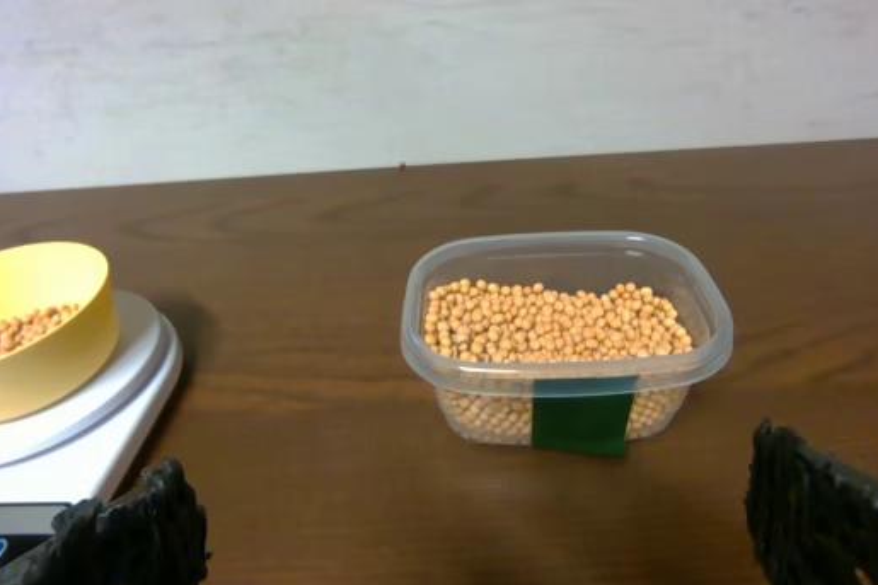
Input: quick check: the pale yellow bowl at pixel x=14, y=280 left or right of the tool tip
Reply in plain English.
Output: Compared with the jaws, the pale yellow bowl at pixel x=14, y=280 is off to the left.
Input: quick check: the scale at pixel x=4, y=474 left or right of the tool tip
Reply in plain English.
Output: Compared with the jaws, the scale at pixel x=4, y=474 is off to the left.
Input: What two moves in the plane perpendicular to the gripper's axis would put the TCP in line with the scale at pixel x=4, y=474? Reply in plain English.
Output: The sideways and vertical offset from the gripper's axis to the scale at pixel x=4, y=474 is 22.8 centimetres to the left and 12.2 centimetres down.
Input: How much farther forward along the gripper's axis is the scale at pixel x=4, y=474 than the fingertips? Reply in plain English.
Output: To be level with the scale at pixel x=4, y=474, the gripper must still advance 14.2 centimetres.
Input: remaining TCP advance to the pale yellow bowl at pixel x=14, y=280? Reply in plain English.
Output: In the gripper's forward direction, the gap from the tips to the pale yellow bowl at pixel x=14, y=280 measures 23.7 centimetres.
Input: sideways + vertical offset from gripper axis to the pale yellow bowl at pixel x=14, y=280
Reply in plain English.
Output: In the tool frame, pointing the fingers straight at the pale yellow bowl at pixel x=14, y=280 calls for a shift of 27.1 centimetres to the left and 5.5 centimetres down.
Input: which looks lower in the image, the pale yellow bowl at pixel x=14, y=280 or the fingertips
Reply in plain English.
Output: The fingertips are lower in the image.
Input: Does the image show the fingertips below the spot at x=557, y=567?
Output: No.
